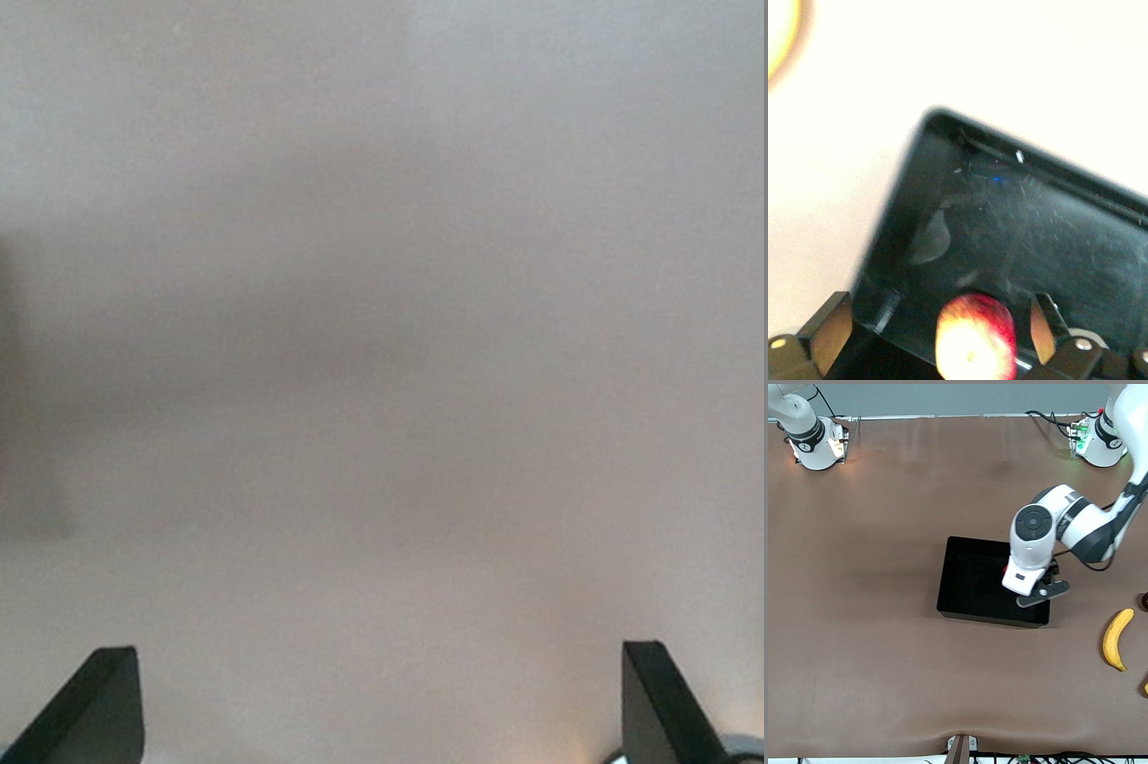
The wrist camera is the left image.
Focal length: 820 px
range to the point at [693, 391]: 614 mm
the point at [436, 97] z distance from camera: 552 mm
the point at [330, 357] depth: 629 mm
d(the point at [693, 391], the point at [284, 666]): 430 mm
